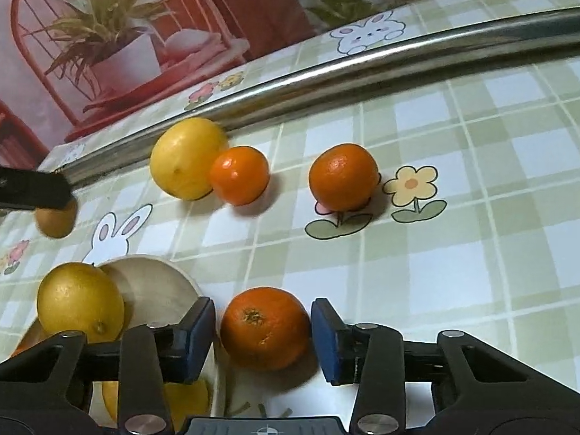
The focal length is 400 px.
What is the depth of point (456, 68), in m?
0.24
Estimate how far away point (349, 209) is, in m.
0.20
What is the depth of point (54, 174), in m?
0.18
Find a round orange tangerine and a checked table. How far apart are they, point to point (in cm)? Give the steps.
Round orange tangerine: pixel (264, 328), depth ≈ 13.1 cm
Checked table: pixel (519, 243), depth ≈ 14.6 cm
Difference across the image ≈ 11.4 cm
Depth difference = 14.6 - 13.1 = 1.5 cm
Total distance = √(difference across the image² + depth difference²) = √(11.4² + 1.5²) = 11.5 cm
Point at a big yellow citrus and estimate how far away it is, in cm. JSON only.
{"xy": [80, 302], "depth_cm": 19.9}
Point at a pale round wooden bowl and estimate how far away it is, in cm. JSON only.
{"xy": [154, 286], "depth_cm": 22.6}
